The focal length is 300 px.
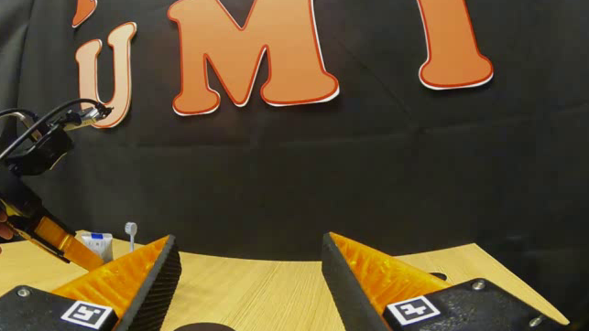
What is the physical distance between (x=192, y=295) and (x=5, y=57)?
1134 mm

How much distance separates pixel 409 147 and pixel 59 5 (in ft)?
4.124

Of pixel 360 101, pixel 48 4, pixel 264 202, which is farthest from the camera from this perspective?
pixel 48 4

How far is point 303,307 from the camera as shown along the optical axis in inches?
16.03

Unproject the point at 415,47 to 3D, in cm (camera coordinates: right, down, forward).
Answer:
(22.1, -22.0, 44.5)

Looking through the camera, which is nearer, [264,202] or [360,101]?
[360,101]

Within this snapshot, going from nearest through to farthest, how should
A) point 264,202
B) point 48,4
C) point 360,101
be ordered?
1. point 360,101
2. point 264,202
3. point 48,4

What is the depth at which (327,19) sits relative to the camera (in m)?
0.470

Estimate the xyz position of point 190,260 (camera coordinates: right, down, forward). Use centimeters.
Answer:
(-22.4, 25.5, 61.2)

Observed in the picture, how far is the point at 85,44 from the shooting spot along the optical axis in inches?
26.13

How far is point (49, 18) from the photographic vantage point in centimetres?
68.8

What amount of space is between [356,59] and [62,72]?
0.910m

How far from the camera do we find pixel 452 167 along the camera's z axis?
1.570 ft

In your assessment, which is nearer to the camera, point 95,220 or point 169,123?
point 169,123

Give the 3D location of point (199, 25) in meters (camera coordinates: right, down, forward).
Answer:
(-0.197, -0.335, 0.531)

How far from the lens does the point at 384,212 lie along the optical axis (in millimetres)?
530

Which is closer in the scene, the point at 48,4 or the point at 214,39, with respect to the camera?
the point at 214,39

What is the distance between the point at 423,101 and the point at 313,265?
0.408 m

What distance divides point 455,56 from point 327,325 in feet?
1.700

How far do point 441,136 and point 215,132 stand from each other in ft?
1.436

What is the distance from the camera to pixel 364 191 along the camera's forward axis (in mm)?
530

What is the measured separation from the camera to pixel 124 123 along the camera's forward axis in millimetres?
653

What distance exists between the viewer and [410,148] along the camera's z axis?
19.33 inches
